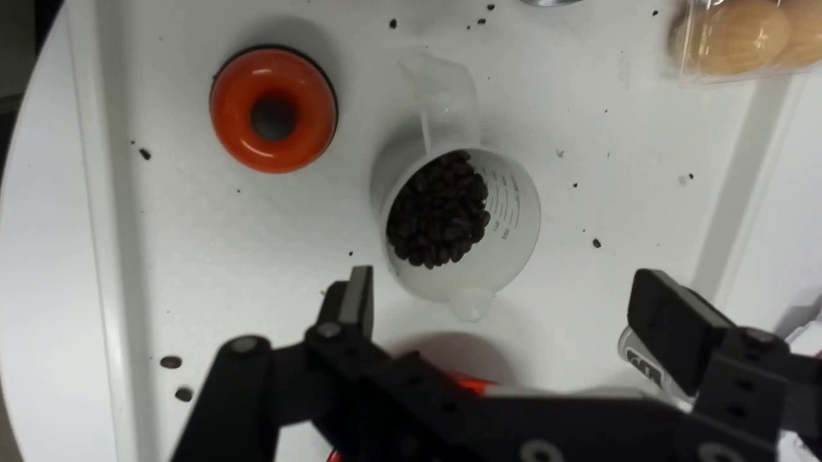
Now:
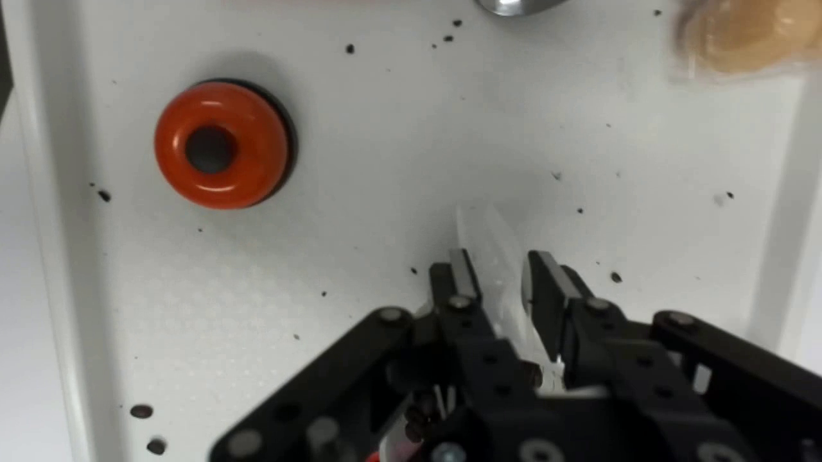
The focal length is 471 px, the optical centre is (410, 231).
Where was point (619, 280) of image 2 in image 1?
[598, 245]
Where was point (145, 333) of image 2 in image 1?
[178, 289]
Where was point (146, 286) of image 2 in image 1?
[182, 244]
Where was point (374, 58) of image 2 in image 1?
[415, 35]
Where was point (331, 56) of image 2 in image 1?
[376, 29]
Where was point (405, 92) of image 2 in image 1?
[439, 69]
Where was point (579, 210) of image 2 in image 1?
[574, 185]
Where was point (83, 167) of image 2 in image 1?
[123, 124]
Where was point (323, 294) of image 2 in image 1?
[350, 253]
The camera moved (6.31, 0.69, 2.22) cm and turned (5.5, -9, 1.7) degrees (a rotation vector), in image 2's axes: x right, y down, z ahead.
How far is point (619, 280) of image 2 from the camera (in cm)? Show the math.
Match in image 1: (598, 245)
Lens distortion: small
Without the rotation = (598, 245) rotated by (-5.5, 9, -1.7) degrees = (693, 286)
Disparity in x = 693 - 619 = 74 px
Pixels from centre = 693 - 410 = 283 px
Depth = (focal length * move right - pixels from centre * move ahead) / disparity = (471 * 6.31 - 283 * 2.22) / 74 = (2972.01 - 628.26) / 74 = 2343.75 / 74 = 31.7 cm
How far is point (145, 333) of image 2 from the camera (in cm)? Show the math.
Match in image 1: (178, 289)
Lens distortion: small
Without the rotation = (178, 289) rotated by (-5.5, 9, -1.7) degrees = (263, 336)
Disparity in x = 263 - 145 = 118 px
Pixels from centre = 263 - 410 = -147 px
Depth = (focal length * move right - pixels from centre * move ahead) / disparity = (471 * 6.31 - (-147) * 2.22) / 118 = (2972.01 - (-326.34)) / 118 = 3298.35 / 118 = 28.0 cm
